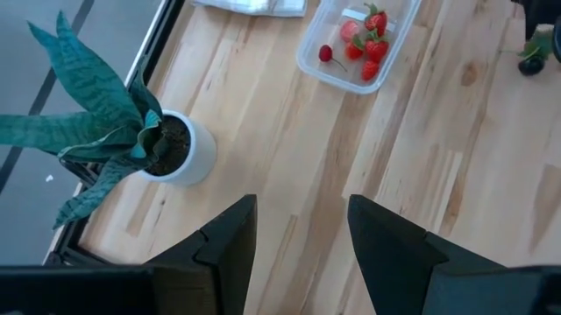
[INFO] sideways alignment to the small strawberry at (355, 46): 3.8 inches to the right
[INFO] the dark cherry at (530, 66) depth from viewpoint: 14.6 inches
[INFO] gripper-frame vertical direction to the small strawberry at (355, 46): up
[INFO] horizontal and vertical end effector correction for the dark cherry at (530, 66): 12.5 inches to the right / 1.8 inches up
